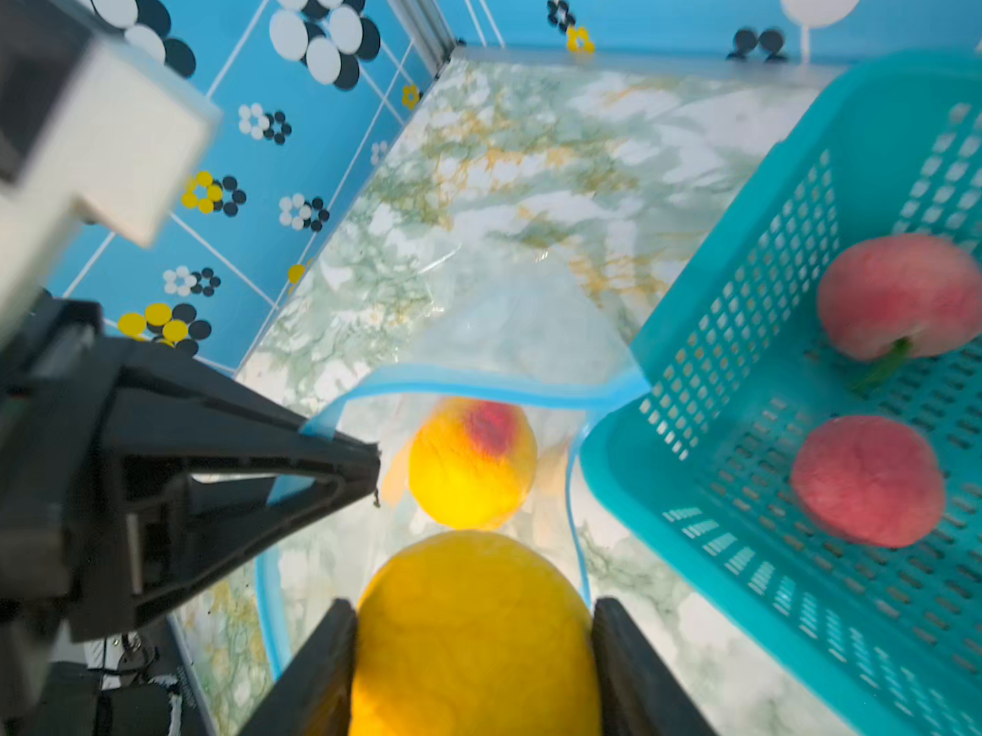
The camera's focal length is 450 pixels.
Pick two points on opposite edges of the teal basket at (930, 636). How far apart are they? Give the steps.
Physical size ≈ 27.3 cm
Edge pixels: (831, 85), (831, 705)
Apparent size = 705 − 85 = 620 px
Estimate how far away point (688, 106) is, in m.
0.412
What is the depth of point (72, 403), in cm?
11.0
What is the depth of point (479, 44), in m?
0.601
